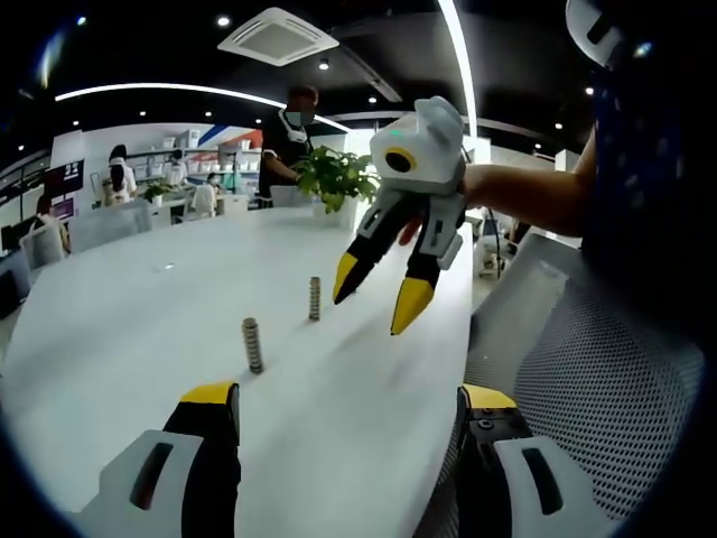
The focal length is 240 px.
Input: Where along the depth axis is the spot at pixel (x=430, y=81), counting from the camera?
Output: 283.4 cm
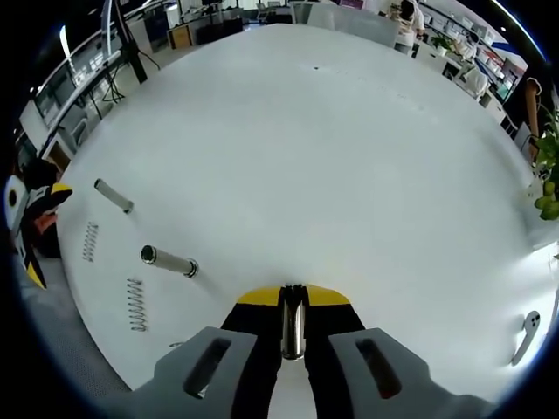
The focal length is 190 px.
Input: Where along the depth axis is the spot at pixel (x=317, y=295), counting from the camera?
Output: 9.0 cm
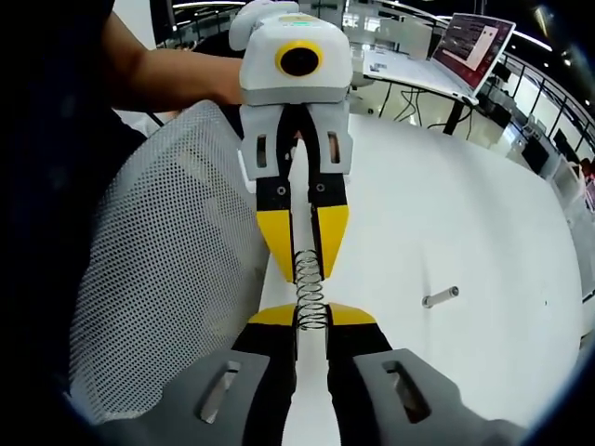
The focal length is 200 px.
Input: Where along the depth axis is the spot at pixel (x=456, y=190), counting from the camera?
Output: 29.7 cm
